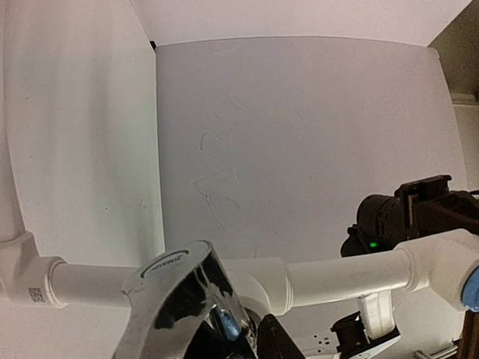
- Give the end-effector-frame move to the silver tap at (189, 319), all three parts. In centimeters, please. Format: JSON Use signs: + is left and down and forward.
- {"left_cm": 0.8, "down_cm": -1.2, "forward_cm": -0.7}
